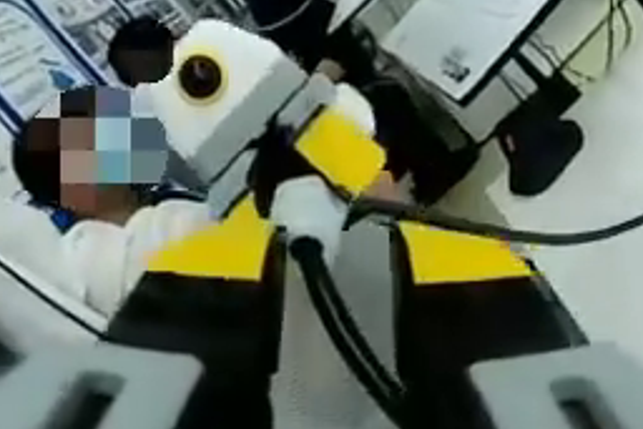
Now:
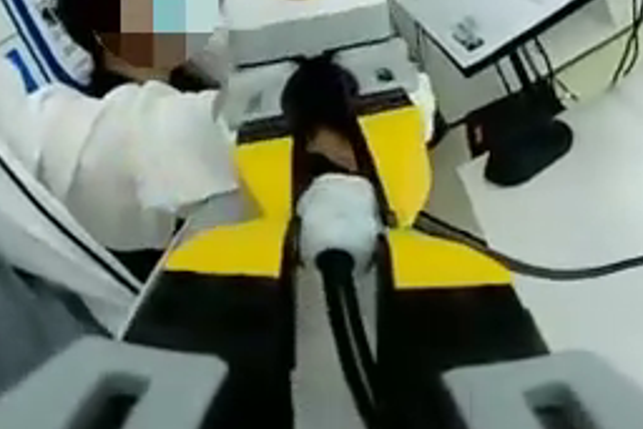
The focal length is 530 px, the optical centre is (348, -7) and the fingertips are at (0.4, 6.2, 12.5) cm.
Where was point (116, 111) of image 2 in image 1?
[141, 234]
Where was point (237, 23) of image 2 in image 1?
[182, 144]
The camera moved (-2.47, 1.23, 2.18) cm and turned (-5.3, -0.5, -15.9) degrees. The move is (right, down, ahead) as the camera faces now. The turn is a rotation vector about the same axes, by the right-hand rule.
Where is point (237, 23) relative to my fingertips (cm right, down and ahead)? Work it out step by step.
Match in image 1: (182, 144)
Lens distortion: too large to triangulate
Depth by eye ≈ 23.7 cm
Right of the camera = (x - centre x) · depth / focal length = (237 - 348) · 23.7 / 530 = -5.0 cm
Down from the camera = (y - centre y) · depth / focal length = (23 - (-7)) · 23.7 / 530 = 1.3 cm
From the fingertips = (right, down, depth) - fingertips = (-5.0, 1.3, 23.7) - (0.4, 6.2, 12.5) = (-5.4, -4.9, 11.2) cm
Between the fingers? no
